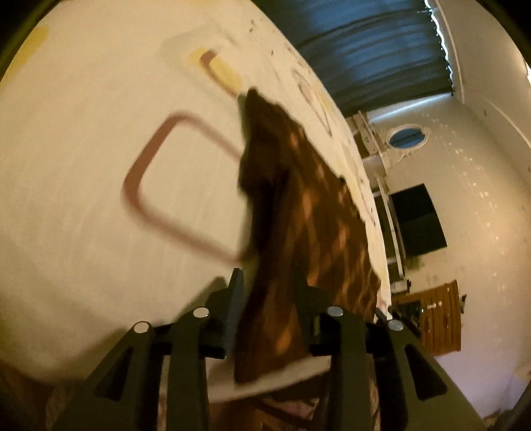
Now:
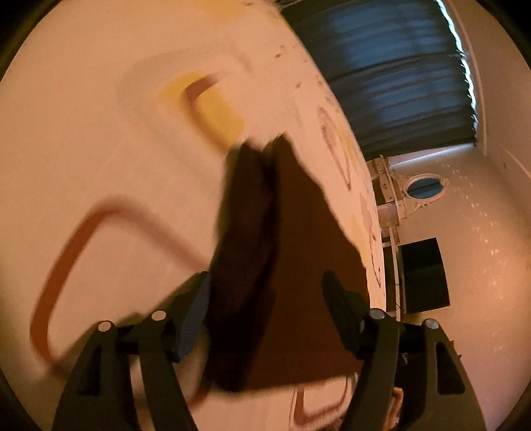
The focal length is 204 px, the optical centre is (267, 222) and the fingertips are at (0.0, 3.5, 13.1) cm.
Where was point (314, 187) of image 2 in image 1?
[300, 130]
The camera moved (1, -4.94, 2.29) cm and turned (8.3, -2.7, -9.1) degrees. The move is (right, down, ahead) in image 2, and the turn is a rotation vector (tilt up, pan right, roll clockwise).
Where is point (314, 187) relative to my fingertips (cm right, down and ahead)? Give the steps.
Same point in image 1: (300, 130)
Lens distortion: too large to triangulate
Depth by eye ≈ 28.0 cm
Right of the camera ≈ 6.6 cm
Down from the camera ≈ -5.1 cm
From the fingertips = (right, down, depth) − fingertips = (6.6, -5.1, 28.0) − (0.0, 3.5, 13.1) = (6.6, -8.6, 14.9) cm
Is that point where the fingertips would close? no
